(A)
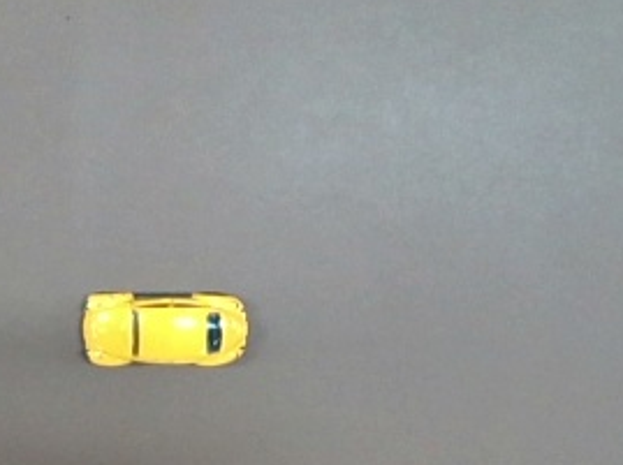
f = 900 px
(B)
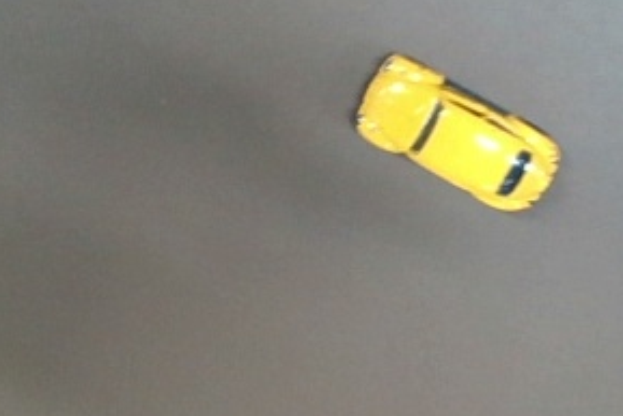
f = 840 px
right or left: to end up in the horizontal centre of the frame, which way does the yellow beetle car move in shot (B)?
left

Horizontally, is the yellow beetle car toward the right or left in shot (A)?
left

